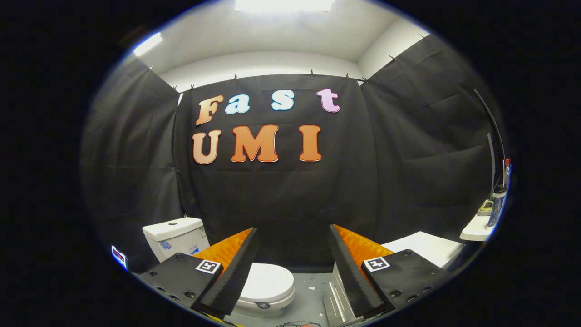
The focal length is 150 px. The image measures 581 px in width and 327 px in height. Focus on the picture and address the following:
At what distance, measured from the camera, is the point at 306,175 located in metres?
1.21

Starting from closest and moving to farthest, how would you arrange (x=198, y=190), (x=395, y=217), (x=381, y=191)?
(x=395, y=217)
(x=381, y=191)
(x=198, y=190)

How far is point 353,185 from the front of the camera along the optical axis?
118.1 centimetres

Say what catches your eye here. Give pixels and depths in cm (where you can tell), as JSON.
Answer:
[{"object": "small white shelf", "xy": [474, 231]}, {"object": "black cloth wall", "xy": [281, 199], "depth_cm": 120.4}, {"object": "bottle", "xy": [498, 206]}]

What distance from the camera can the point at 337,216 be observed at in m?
1.17

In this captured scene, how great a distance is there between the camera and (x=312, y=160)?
1222 mm

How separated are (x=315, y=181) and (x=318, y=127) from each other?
53.7 cm

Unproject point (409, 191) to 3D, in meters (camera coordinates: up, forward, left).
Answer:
(-0.225, 0.847, -0.884)

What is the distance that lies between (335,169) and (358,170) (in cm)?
21.1

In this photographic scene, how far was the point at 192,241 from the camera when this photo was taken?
1.788ft

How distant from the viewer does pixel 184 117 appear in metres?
1.31

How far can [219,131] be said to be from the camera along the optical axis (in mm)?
1279

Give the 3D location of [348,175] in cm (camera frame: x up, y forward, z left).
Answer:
(-9.9, 119.3, -46.3)

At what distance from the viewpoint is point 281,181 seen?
1216 millimetres

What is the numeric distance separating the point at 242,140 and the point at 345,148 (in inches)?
36.35

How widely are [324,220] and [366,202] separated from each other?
1.364 feet

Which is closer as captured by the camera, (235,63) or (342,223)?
(342,223)

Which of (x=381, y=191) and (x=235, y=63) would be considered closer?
(x=381, y=191)
